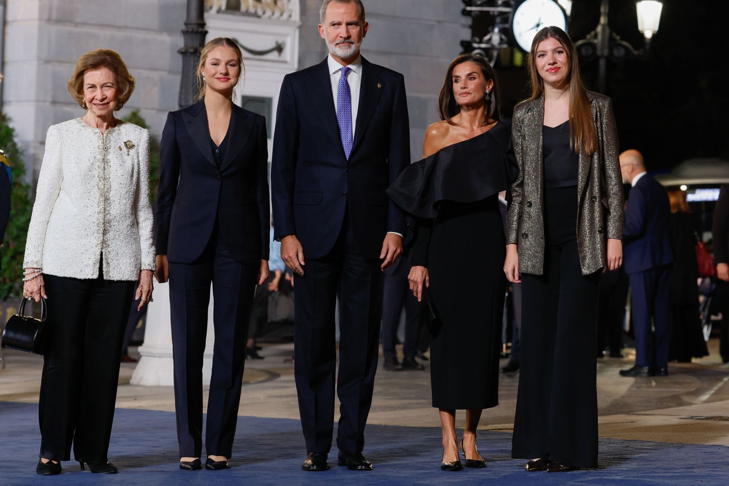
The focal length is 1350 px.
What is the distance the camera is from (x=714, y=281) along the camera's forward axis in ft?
52.3

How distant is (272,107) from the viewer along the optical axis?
1709 centimetres

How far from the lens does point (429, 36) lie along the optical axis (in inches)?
702

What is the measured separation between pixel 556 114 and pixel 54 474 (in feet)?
9.50

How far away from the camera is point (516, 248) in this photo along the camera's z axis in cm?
650

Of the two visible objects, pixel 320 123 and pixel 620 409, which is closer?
pixel 320 123

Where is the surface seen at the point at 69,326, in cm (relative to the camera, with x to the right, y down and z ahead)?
(-137, 39, 624)

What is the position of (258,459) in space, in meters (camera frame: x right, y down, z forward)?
(-0.53, 1.07, 6.66)

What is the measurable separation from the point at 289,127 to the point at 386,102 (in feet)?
1.59

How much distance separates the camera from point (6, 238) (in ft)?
48.1

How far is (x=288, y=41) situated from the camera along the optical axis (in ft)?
56.2

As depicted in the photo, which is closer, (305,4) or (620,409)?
(620,409)

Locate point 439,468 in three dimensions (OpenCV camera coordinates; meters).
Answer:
(0.35, 1.06, 6.34)

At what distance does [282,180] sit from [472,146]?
0.93 m

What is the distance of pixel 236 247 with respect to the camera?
21.0 ft

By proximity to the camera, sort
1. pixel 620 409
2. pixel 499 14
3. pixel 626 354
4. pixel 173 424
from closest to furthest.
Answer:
pixel 173 424, pixel 620 409, pixel 626 354, pixel 499 14

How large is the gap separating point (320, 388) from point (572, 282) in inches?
51.0

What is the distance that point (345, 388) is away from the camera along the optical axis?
6436mm

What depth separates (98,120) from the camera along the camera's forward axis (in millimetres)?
6400

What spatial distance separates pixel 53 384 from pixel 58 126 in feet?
3.98

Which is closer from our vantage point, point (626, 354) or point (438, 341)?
point (438, 341)

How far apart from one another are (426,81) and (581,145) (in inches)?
452

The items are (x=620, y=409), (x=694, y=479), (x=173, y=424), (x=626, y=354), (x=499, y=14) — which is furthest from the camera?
(x=499, y=14)
